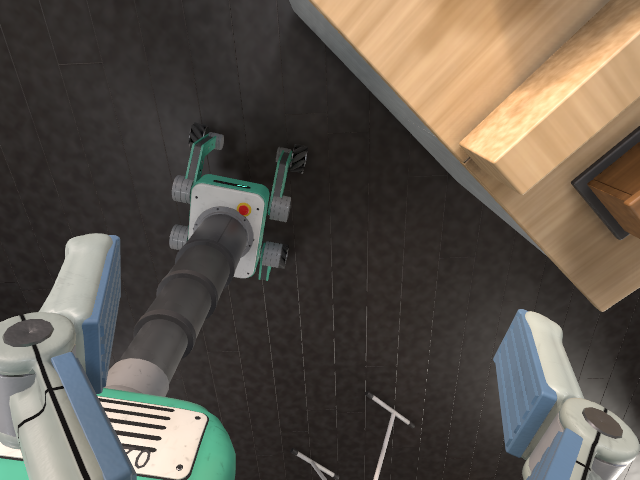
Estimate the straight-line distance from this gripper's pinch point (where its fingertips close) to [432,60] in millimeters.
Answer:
569

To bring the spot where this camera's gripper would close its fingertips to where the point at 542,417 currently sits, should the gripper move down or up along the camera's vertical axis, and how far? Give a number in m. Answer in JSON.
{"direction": "down", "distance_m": 0.023}

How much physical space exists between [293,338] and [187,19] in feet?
4.768

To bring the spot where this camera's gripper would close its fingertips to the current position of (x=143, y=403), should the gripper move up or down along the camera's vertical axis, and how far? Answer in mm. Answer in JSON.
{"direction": "down", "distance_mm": 202}

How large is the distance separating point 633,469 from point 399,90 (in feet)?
10.004

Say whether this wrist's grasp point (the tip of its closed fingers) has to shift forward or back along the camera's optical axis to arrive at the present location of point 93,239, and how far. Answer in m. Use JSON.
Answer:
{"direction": "back", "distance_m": 0.018}

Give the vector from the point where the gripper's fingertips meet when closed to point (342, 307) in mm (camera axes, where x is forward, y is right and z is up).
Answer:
(1734, 110, -310)

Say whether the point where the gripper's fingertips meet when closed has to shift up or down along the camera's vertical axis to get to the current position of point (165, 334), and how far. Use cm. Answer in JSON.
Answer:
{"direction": "down", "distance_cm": 15.9}

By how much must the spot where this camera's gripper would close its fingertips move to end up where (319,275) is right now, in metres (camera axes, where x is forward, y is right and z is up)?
(1.658, -0.003, -0.146)

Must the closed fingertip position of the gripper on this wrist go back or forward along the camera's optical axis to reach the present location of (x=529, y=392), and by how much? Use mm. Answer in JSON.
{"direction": "back", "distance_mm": 30}

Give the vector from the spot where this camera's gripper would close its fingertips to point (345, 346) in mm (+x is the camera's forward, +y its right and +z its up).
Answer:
(1834, 131, -529)

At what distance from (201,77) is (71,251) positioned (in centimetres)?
150.7

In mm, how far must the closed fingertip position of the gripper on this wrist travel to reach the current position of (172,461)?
437

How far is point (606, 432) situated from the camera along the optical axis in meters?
0.080

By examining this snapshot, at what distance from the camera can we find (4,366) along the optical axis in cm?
6.7

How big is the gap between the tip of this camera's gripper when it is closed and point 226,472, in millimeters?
445

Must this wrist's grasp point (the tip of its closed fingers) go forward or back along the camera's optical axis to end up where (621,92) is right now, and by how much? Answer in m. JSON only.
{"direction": "forward", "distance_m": 0.345}

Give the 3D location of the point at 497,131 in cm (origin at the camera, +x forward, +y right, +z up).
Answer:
(55.2, 25.8, 15.8)

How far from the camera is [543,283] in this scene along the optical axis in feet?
5.925

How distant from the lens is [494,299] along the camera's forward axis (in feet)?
6.046
